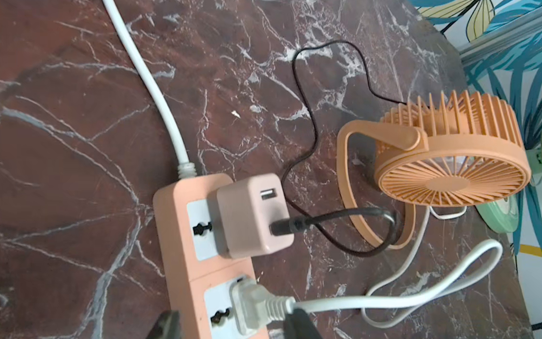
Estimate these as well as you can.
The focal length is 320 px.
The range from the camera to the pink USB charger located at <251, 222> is 7.2 inches.
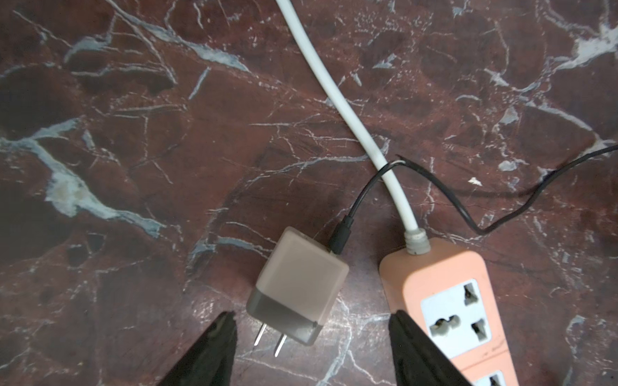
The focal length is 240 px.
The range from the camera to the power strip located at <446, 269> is 4.9 inches.
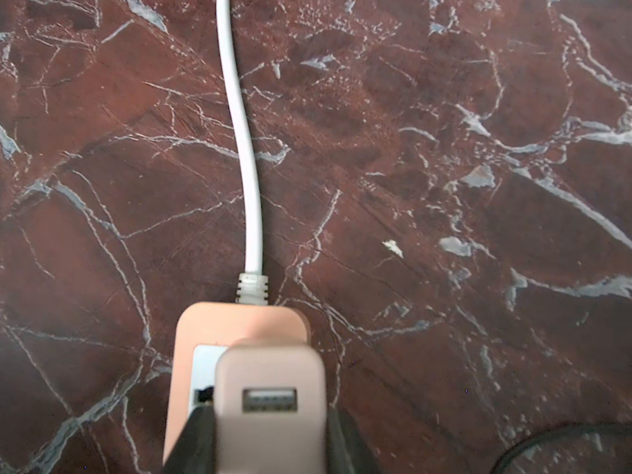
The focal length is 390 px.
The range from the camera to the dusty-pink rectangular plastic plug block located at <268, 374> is 3.5 inches.
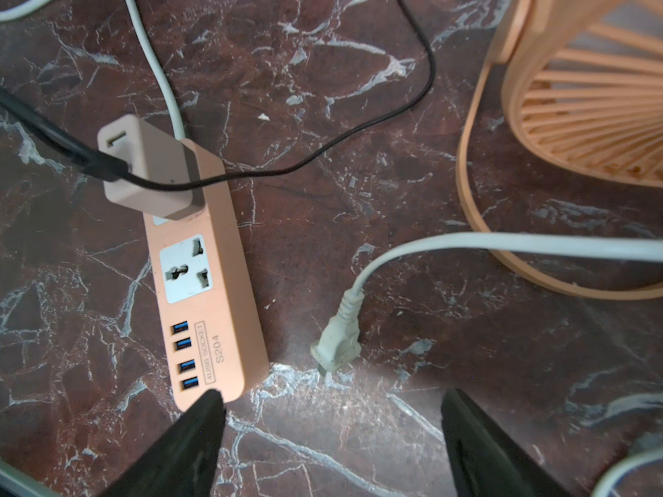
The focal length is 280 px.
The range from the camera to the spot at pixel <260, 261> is 7.8 inches.
